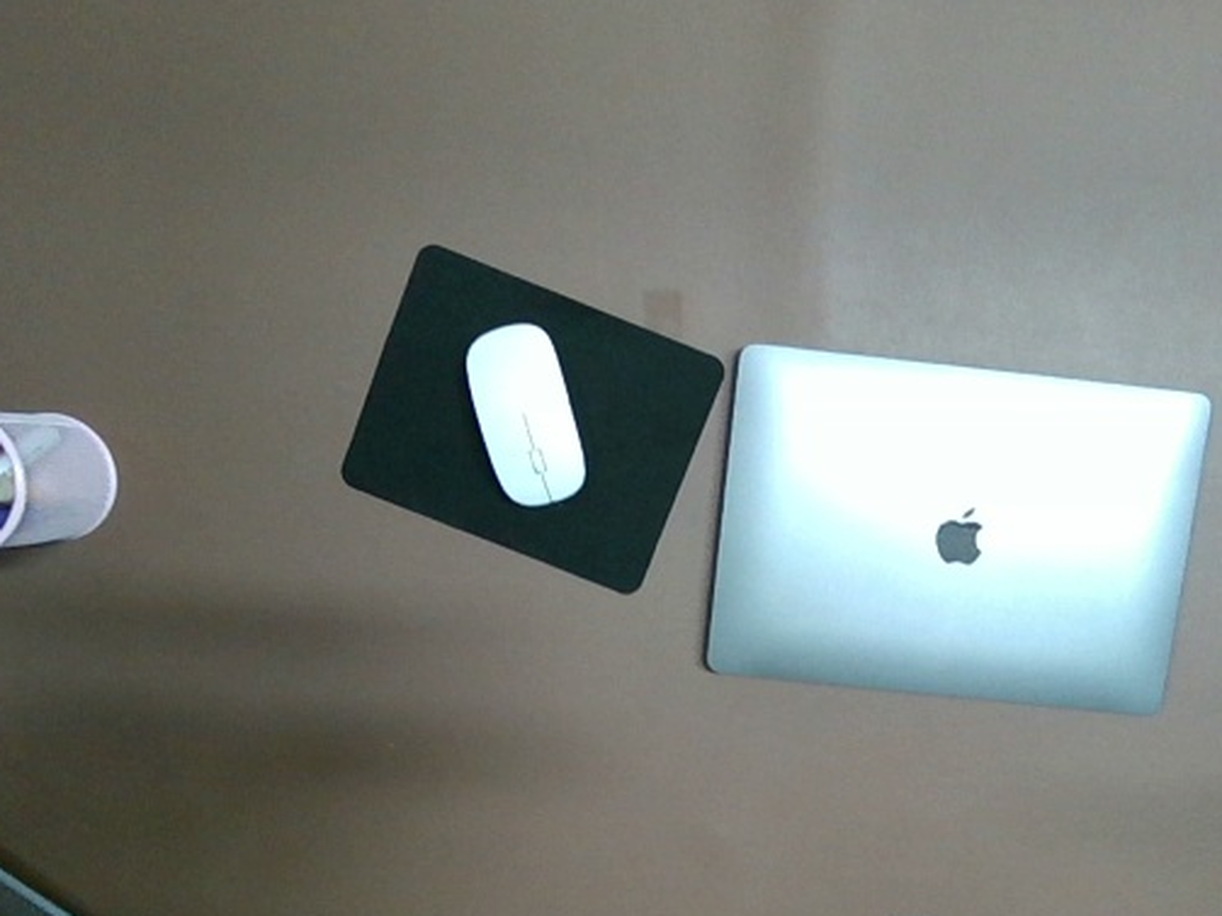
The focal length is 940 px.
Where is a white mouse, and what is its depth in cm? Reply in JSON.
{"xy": [511, 360], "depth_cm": 57.7}
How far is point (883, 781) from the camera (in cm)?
62.9
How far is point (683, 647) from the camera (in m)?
0.619
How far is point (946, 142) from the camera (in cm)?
58.2
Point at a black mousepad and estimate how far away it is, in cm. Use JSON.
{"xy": [642, 389], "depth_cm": 59.9}
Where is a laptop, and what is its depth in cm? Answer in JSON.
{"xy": [943, 530], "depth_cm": 60.2}
